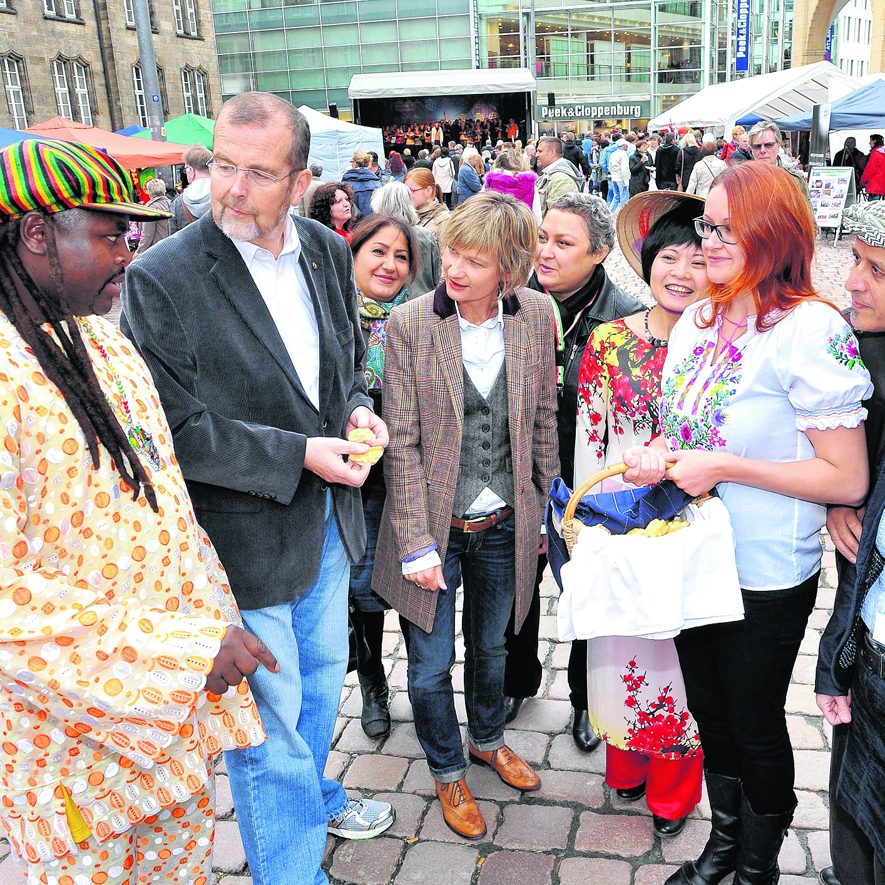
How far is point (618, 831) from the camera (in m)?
2.797
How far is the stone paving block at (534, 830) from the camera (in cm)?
284.8
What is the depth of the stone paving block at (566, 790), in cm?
303.9
